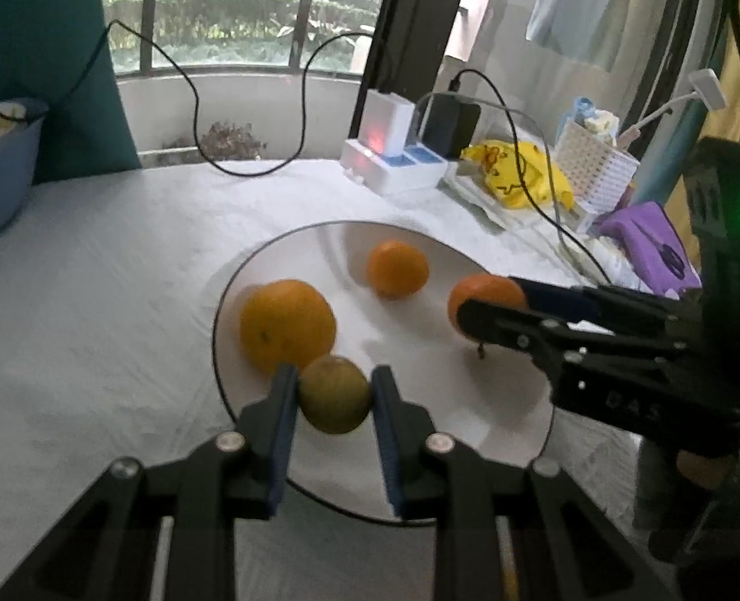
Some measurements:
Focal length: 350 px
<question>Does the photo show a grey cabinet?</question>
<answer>no</answer>
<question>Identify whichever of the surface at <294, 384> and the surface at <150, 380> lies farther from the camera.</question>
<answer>the surface at <150, 380></answer>
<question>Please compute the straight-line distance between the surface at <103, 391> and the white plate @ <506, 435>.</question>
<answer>19.7 centimeters</answer>
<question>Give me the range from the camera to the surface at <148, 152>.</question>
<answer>136.6 centimeters</answer>
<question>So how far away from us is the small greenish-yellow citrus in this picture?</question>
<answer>10.6 centimeters</answer>
